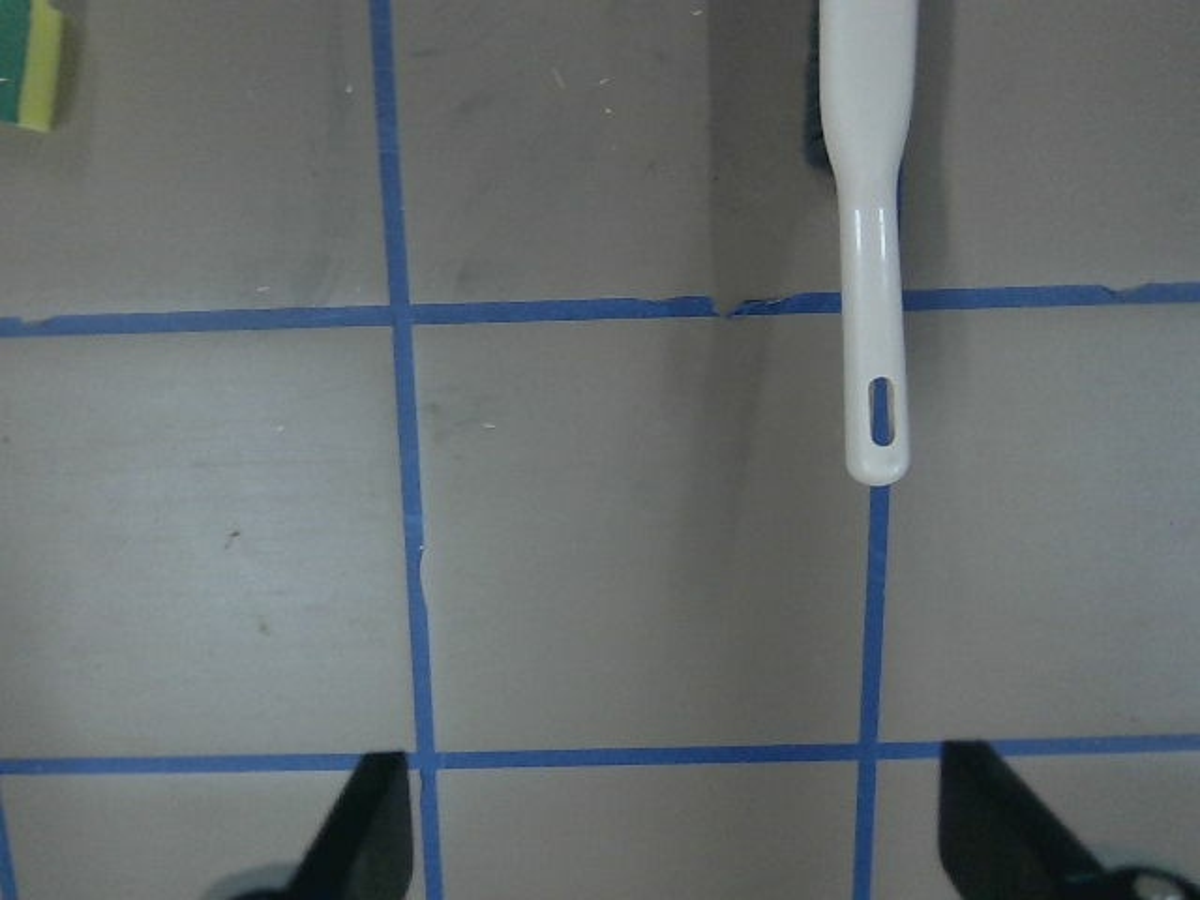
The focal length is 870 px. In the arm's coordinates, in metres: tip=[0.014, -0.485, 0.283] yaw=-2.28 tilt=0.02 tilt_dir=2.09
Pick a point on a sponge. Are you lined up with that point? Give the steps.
Sponge: at (34, 36)
Going straight down, the gripper lands at: (636, 497)
Offset right in the picture ~ -0.267 m
Offset up in the picture ~ 0.223 m
Picture right, in the arm's axes = (cos(yaw), sin(yaw)) = (cos(-2.28), sin(-2.28)) = (-0.651, -0.759)
Picture up, in the arm's axes = (-sin(yaw), cos(yaw)) = (0.759, -0.651)
Move = offset right * picture right + offset up * picture up = -0.267 * (-0.651, -0.759) + 0.223 * (0.759, -0.651) = (0.343, 0.057) m
Goal = tip + move = (0.014, -0.485) + (0.343, 0.057) = (0.357, -0.428) m
Distance to move = sqrt(0.343**2 + 0.057**2) = 0.348 m
Lined up (within 0.02 m)? 0.348 >= 0.02, so no
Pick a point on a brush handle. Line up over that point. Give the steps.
Brush handle: at (869, 36)
Going straight down, the gripper lands at: (636, 497)
Offset right in the picture ~ 0.098 m
Offset up in the picture ~ 0.199 m
Picture right, in the arm's axes = (cos(yaw), sin(yaw)) = (cos(-2.28), sin(-2.28)) = (-0.651, -0.759)
Picture up, in the arm's axes = (-sin(yaw), cos(yaw)) = (0.759, -0.651)
Move = offset right * picture right + offset up * picture up = 0.098 * (-0.651, -0.759) + 0.199 * (0.759, -0.651) = (0.087, -0.204) m
Goal = tip + move = (0.014, -0.485) + (0.087, -0.204) = (0.101, -0.689) m
Distance to move = sqrt(0.087**2 + (-0.204)**2) = 0.222 m
Lined up already (within 0.02 m)? 0.222 >= 0.02, so no
